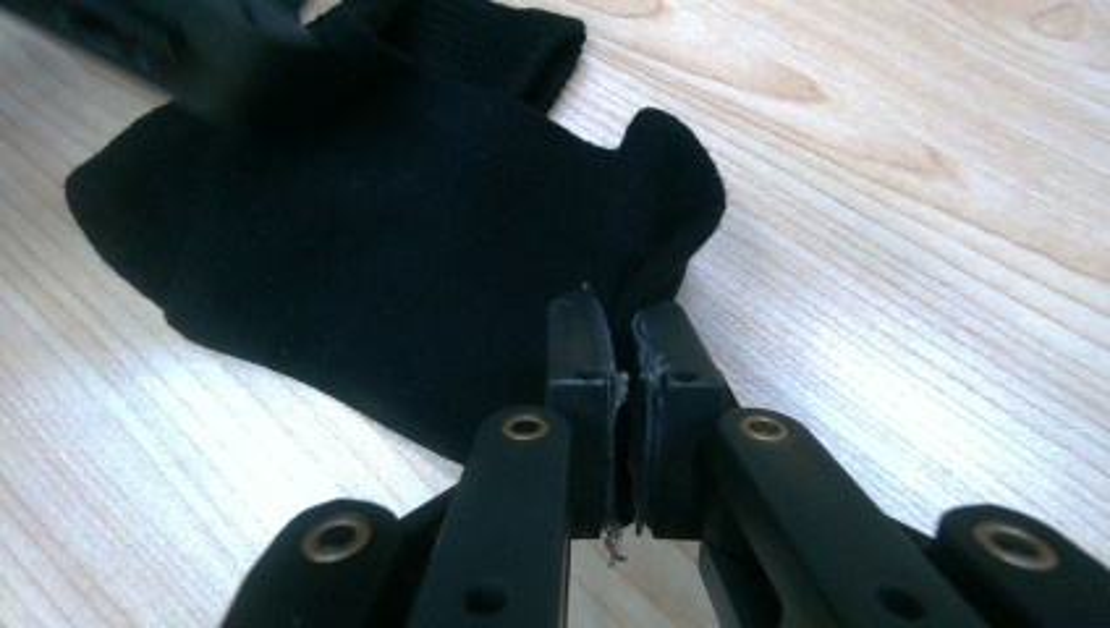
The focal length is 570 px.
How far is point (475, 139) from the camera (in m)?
0.127
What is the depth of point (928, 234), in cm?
13.7
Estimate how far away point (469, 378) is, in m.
0.106
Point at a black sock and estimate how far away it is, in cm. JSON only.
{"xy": [357, 252], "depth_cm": 12.0}
